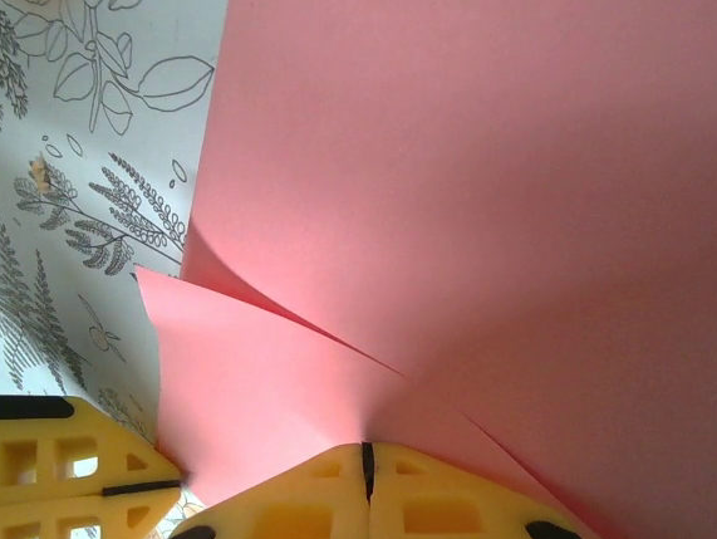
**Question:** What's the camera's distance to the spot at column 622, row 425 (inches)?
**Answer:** about 2.5 in

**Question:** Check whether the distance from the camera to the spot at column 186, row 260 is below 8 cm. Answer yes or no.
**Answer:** no

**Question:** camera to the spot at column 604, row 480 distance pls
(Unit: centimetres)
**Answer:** about 6.6 cm

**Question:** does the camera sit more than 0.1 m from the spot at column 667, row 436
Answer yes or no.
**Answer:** no

